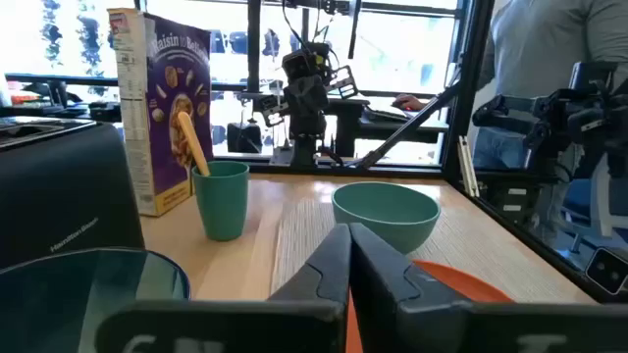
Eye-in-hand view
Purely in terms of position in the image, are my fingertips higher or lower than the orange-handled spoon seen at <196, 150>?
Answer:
lower
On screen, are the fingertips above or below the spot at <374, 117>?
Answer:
below
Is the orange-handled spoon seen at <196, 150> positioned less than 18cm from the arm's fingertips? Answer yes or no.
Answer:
no
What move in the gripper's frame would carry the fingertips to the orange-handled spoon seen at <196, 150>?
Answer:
18.3cm left; 6.0cm down; 34.3cm forward
